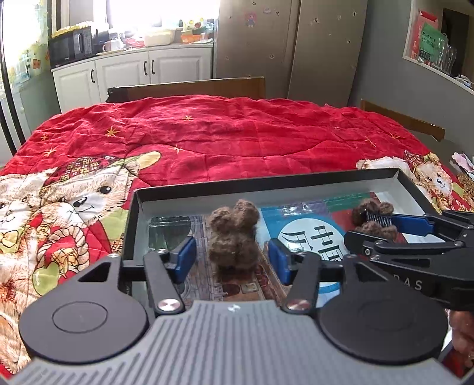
Getting the red quilted cloth @ (68, 185) to the fuzzy brown hair clip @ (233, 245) means moving it which way on screen, right or left?

Right.

Can you confirm whether the fuzzy brown hair clip is narrower than 6cm? Yes or no?

Yes.

The red quilted cloth @ (68, 185) won't move. To reach it, does the fuzzy brown hair clip go up or down in the image?

Up.

versus the fuzzy brown hair clip, is the red quilted cloth @ (68, 185) farther or closer in camera depth?

Farther.

